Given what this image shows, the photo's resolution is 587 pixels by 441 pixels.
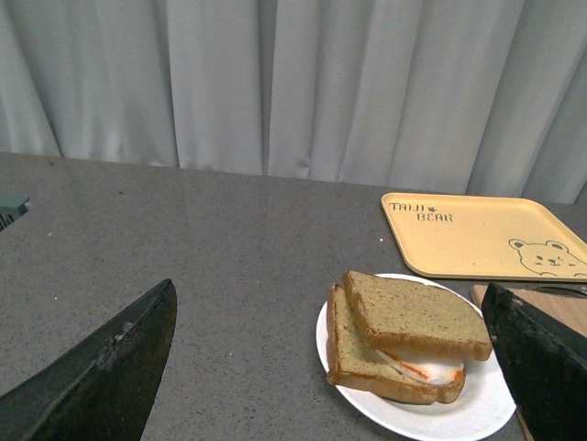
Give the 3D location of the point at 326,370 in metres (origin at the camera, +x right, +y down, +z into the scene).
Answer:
(0.031, 0.137, 0.345)

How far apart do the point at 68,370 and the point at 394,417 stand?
309 mm

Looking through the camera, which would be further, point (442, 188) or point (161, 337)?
point (442, 188)

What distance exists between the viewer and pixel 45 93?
71.3 centimetres

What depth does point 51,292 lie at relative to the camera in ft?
1.49

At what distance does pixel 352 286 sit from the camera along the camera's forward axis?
39.1 cm

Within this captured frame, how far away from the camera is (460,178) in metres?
0.72

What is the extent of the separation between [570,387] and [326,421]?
303 mm

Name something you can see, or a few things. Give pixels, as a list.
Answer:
- plate (486, 403)

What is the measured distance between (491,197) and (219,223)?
54.1 cm

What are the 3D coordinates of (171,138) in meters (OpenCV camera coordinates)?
(-0.246, -0.177, 0.742)

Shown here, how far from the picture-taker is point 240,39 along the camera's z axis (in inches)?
24.14

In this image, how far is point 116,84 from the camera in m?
0.66

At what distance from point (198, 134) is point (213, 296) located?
38.4cm

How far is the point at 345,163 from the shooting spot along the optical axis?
72.5 centimetres

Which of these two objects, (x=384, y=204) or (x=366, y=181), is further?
(x=366, y=181)

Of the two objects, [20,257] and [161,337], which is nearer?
[161,337]

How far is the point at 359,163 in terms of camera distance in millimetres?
721
